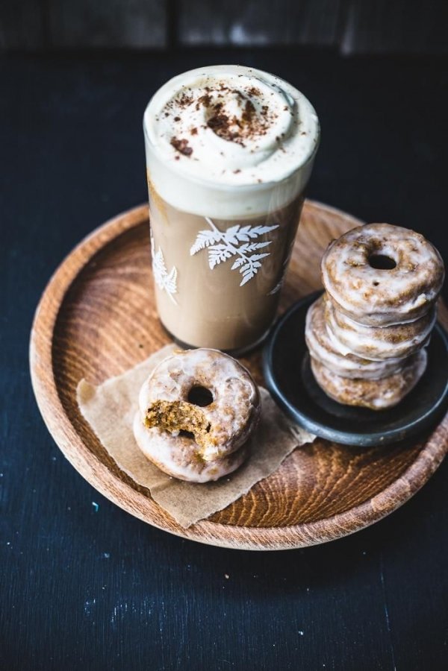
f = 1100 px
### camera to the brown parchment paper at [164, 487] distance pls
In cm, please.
Close to 57 cm.

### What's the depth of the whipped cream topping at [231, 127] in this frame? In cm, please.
I'd say 53 cm.

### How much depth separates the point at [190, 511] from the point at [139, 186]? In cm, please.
20 cm behind.

